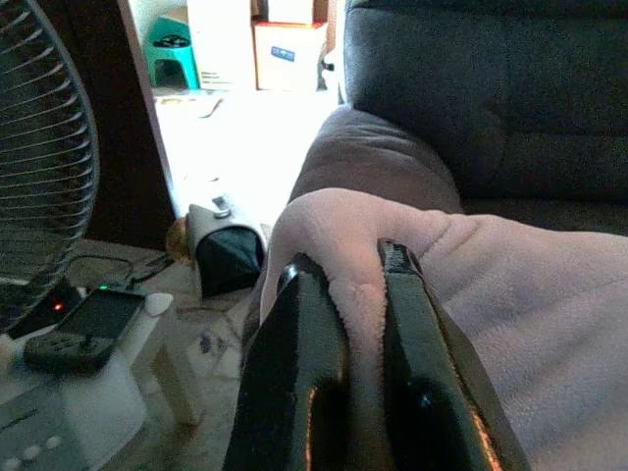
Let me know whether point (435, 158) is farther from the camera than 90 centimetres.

No

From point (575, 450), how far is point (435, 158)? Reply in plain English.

distance from point (575, 450) to point (435, 158) is roughly 65.7 centimetres

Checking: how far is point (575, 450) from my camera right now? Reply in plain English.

Point (575, 450) has a depth from the camera of 7.3 centimetres.

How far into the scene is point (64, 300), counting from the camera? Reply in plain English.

The camera sees point (64, 300) at a depth of 62.1 centimetres.

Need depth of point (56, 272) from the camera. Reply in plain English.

The distance between the lens and point (56, 272) is 33.4 centimetres.

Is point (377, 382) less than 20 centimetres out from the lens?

Yes

